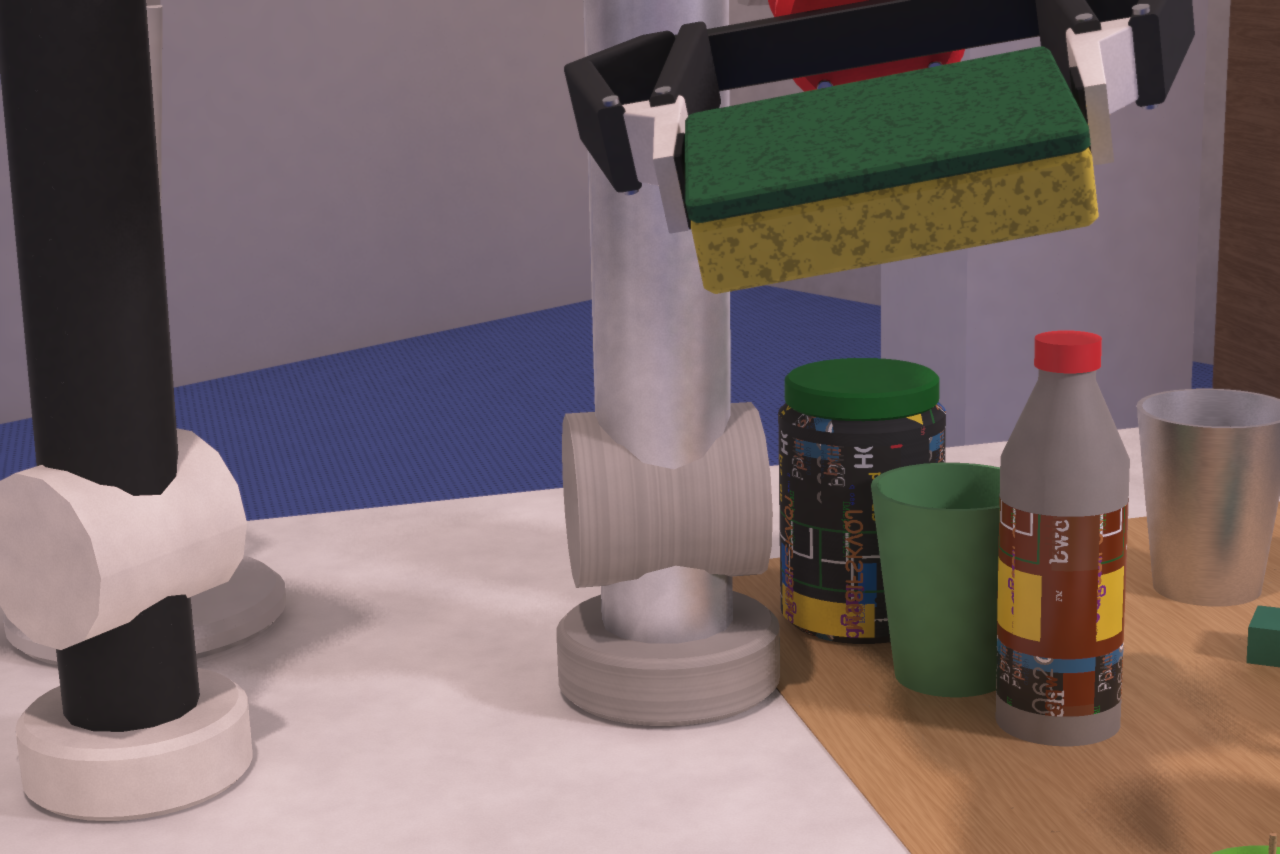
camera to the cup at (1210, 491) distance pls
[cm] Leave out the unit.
108.4
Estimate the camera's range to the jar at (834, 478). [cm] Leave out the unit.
104.4
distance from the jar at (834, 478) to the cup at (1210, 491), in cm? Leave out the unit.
21.0
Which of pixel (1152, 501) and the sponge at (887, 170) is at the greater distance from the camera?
pixel (1152, 501)
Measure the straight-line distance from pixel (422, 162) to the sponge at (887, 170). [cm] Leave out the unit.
423.8
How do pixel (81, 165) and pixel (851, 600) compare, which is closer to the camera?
pixel (81, 165)
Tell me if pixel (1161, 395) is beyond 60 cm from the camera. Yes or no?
yes
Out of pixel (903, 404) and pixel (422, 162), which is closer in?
pixel (903, 404)
